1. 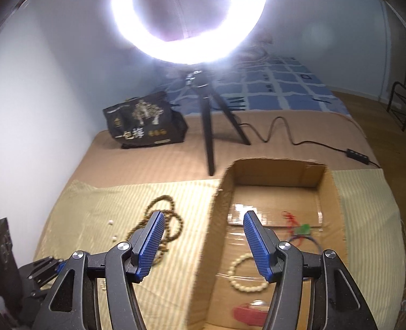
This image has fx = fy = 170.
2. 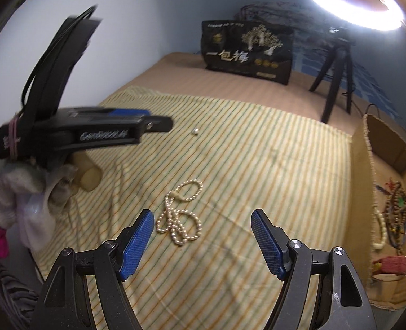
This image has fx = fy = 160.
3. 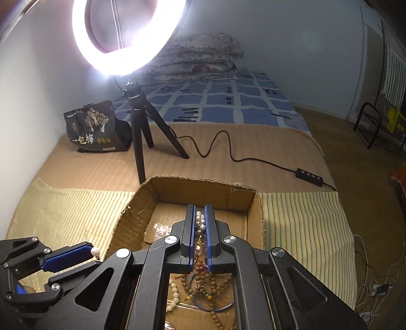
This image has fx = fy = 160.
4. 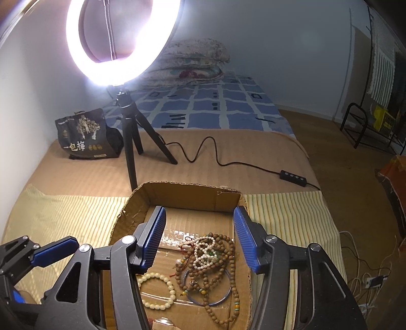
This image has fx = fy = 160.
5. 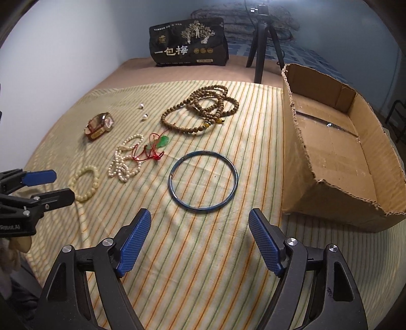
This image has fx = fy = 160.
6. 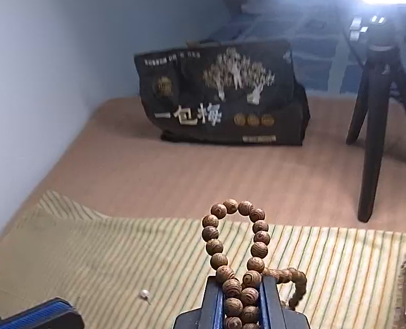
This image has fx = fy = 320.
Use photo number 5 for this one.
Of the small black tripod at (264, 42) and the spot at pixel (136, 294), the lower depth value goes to the spot at pixel (136, 294).
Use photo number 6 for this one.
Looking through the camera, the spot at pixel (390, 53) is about 24.0 cm away.
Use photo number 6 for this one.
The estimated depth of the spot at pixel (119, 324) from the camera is 29.1 cm.
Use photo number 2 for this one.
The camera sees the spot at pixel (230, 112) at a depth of 26.2 cm.
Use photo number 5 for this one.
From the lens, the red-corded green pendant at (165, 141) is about 19.2 cm away.
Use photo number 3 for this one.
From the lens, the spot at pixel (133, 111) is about 24.6 cm away.
